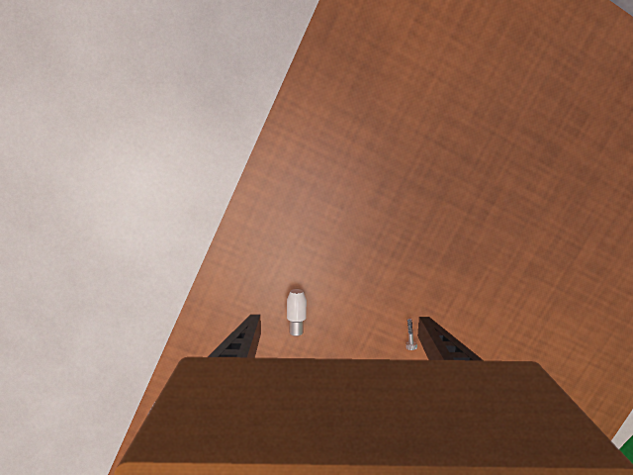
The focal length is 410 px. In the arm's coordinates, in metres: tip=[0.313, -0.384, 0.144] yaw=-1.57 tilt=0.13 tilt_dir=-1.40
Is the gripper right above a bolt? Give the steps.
Bolt: at (410, 341)
Going straight down, the gripper lands at: (302, 234)
Error right in the image ≈ 0.090 m
Error up in the image ≈ -0.091 m
Image right, in the arm's axes = (cos(yaw), sin(yaw)) = (cos(-1.57), sin(-1.57)) = (0.001, -1.000)
Image up, in the arm's axes = (-sin(yaw), cos(yaw)) = (1.000, 0.001)
Move = error right · image right + error up · image up = 0.090 · (0.001, -1.000) + (-0.091) · (1.000, 0.001) = (-0.091, -0.090) m
New position = tip + move = (0.313, -0.384) + (-0.091, -0.090) = (0.222, -0.474) m
Distance to move = √((-0.091)² + (-0.090)²) = 0.128 m
Lined up (within 0.02 m)? 0.128 ≥ 0.02, so no
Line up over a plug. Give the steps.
Plug: at (296, 312)
Going straight down, the gripper lands at: (302, 234)
Error right in the image ≈ -0.005 m
Error up in the image ≈ -0.057 m
Image right, in the arm's axes = (cos(yaw), sin(yaw)) = (cos(-1.57), sin(-1.57)) = (0.001, -1.000)
Image up, in the arm's axes = (-sin(yaw), cos(yaw)) = (1.000, 0.001)
Move = error right · image right + error up · image up = -0.005 · (0.001, -1.000) + (-0.057) · (1.000, 0.001) = (-0.057, 0.005) m
New position = tip + move = (0.313, -0.384) + (-0.057, 0.005) = (0.256, -0.379) m
Distance to move = √((-0.057)² + 0.005²) = 0.057 m
Lined up to begin with (within 0.02 m)? 0.057 ≥ 0.02, so no
